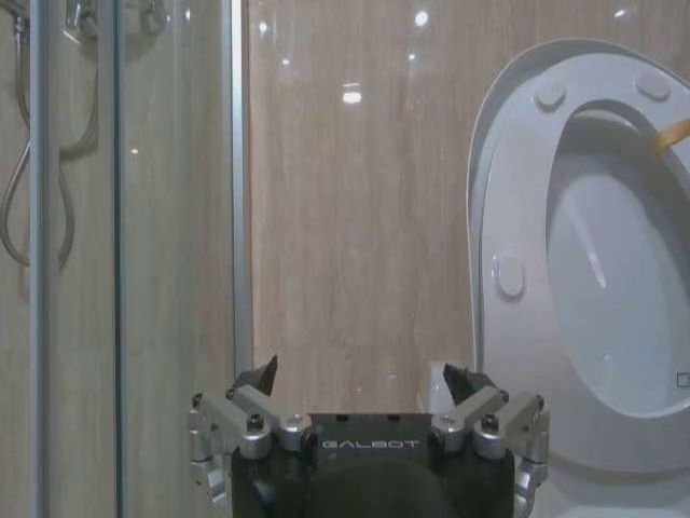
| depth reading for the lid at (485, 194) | 45.5 cm. |
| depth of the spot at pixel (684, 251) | 47.4 cm. |
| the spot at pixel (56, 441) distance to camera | 32.0 cm. |
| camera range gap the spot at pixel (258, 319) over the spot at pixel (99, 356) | 38.8 cm. |
